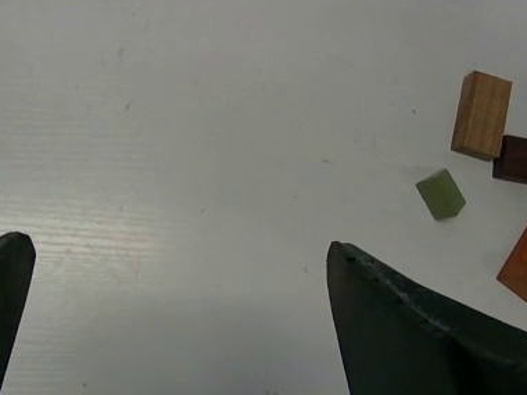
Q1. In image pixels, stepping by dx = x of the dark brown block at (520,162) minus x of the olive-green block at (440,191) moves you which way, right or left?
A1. right

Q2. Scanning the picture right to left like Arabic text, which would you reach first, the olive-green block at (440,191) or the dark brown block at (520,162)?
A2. the dark brown block

